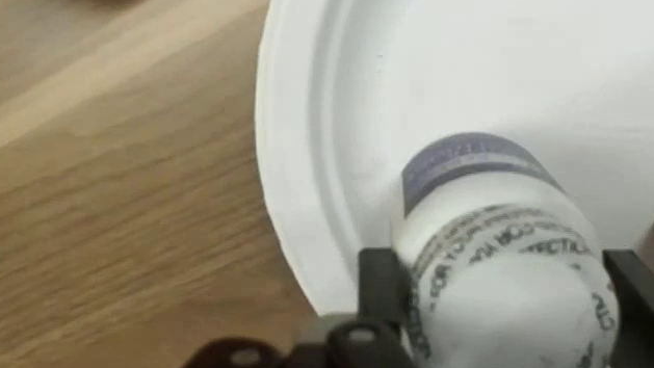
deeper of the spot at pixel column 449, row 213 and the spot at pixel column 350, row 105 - The spot at pixel column 350, row 105.
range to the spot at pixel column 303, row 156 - 8.8 inches.
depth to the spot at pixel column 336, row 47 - 8.7 inches.
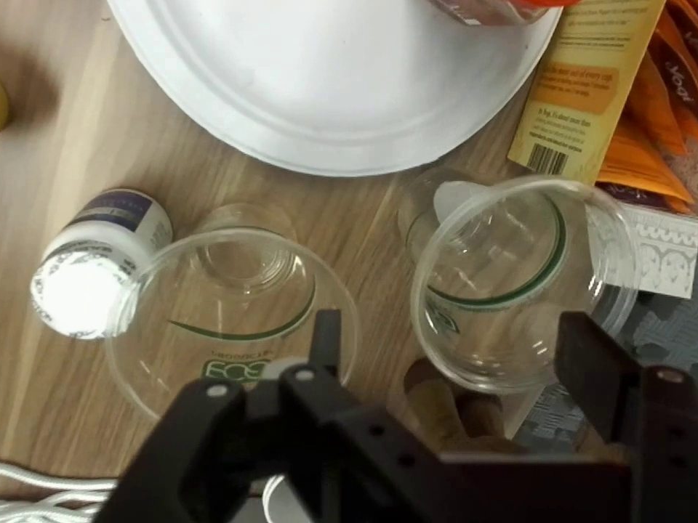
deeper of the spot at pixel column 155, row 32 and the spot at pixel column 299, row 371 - The spot at pixel column 155, row 32.
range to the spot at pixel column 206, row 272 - 12.0 inches.
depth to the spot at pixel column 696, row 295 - 16.4 inches.
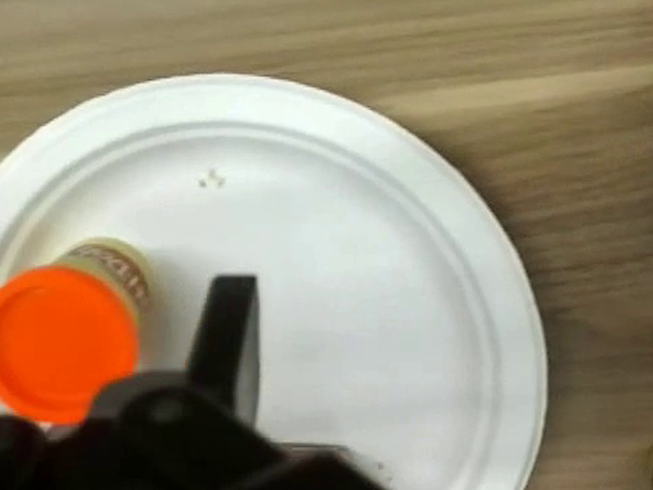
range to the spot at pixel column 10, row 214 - 13.2 inches.
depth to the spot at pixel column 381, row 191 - 13.0 inches.
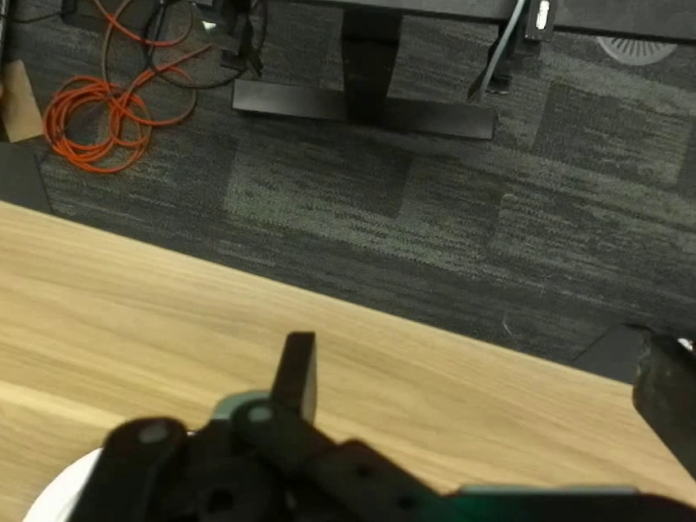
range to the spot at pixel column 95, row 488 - 3.7 inches.
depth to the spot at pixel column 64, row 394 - 16.4 inches.
